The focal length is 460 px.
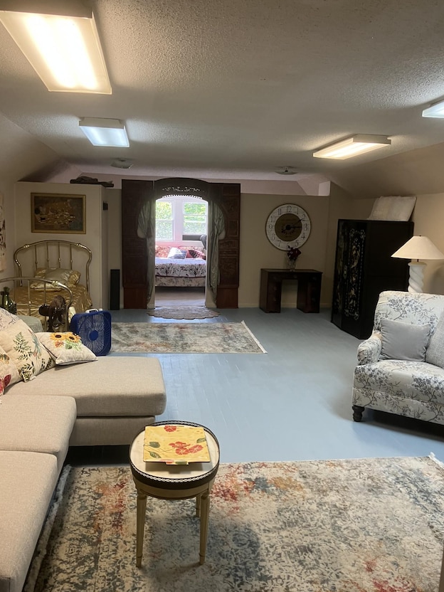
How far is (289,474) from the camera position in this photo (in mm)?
2805

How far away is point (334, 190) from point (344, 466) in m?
6.04

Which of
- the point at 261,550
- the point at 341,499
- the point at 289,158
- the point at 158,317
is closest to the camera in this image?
the point at 261,550

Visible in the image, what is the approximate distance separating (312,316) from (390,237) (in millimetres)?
1992

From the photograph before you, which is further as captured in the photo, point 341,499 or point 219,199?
point 219,199

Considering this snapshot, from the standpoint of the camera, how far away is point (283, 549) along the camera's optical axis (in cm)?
219

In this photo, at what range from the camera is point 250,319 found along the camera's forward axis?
23.5 feet

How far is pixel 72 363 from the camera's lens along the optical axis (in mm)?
3260

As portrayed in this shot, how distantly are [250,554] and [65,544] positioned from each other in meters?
0.86

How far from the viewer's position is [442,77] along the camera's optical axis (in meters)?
2.49

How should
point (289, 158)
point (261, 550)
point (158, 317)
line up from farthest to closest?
point (158, 317) > point (289, 158) > point (261, 550)

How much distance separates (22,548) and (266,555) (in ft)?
3.62

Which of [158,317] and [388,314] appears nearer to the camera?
[388,314]

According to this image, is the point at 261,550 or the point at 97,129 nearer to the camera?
the point at 261,550

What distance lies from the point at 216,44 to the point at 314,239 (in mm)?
6292

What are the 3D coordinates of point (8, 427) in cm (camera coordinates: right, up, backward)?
(-106, -65, -232)

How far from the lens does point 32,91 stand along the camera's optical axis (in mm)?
3096

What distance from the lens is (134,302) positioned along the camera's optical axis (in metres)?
7.68

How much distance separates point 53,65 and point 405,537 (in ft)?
9.74

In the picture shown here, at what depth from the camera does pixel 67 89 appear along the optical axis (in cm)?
277

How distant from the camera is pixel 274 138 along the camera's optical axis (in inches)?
180

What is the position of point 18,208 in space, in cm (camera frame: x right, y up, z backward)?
(-274, 119, -628)

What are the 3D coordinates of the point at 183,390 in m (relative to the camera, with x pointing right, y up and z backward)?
(-0.33, -0.82, -4.07)
